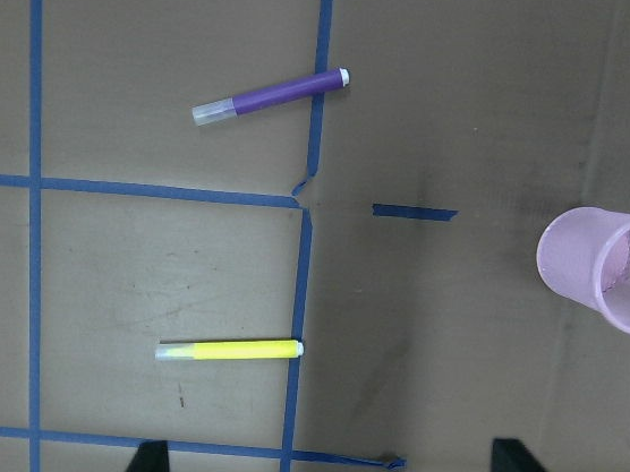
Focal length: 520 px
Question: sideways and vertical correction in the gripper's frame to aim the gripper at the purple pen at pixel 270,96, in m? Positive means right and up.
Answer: (-0.031, 0.161)

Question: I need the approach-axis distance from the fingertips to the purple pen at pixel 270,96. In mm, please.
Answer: 296

